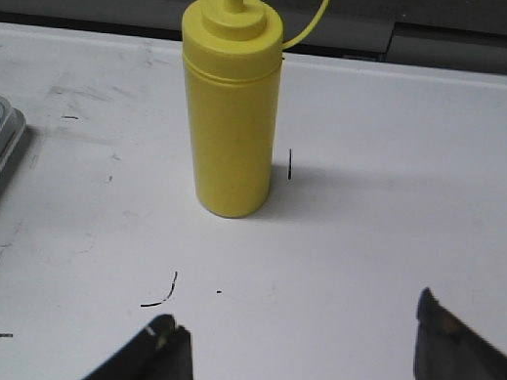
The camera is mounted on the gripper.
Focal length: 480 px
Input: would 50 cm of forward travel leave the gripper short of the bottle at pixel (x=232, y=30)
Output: No
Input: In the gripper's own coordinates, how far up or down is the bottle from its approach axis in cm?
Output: Seen from the wrist camera, the bottle sits off the gripper axis vertically, at 7.2 cm up.
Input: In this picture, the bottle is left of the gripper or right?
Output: From the hand's current position, the bottle is to the left.
